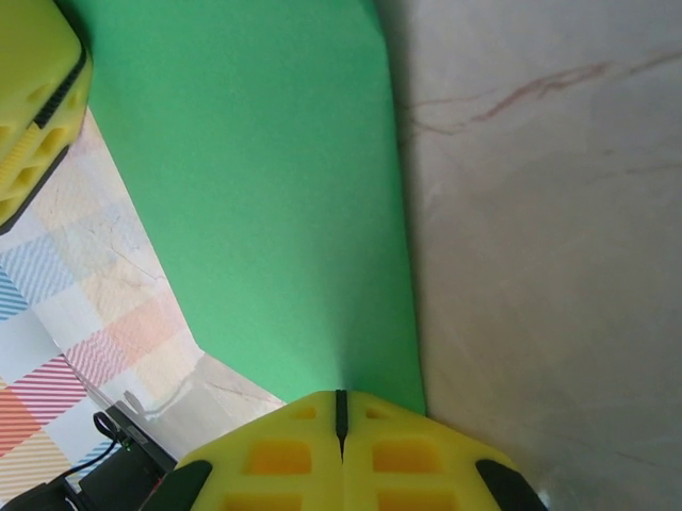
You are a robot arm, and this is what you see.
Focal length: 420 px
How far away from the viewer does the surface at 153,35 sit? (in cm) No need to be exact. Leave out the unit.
7
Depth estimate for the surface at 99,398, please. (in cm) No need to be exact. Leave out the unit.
57
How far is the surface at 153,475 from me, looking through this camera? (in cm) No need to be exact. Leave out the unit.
42
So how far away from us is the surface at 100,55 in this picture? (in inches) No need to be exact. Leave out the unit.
4
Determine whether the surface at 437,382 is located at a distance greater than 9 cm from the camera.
No.
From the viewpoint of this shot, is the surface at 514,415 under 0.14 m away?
Yes.
